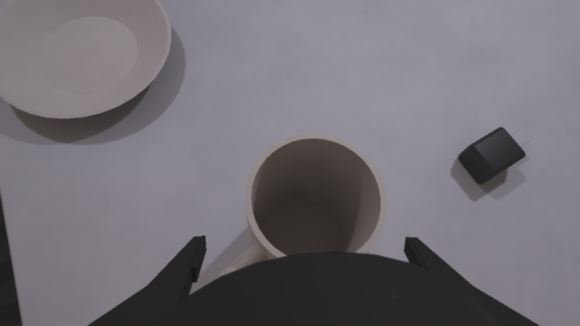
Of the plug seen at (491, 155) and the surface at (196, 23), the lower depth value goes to the plug seen at (491, 155).
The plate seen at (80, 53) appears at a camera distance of 13.2 inches.
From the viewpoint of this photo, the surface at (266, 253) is 7.5 inches away.
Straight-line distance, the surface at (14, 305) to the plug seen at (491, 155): 45.2 inches.
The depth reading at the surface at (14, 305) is 39.3 inches.
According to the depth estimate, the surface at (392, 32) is 14.6 inches from the camera.
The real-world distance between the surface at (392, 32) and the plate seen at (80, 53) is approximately 10.8 inches.
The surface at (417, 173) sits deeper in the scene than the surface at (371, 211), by 4.2 inches.
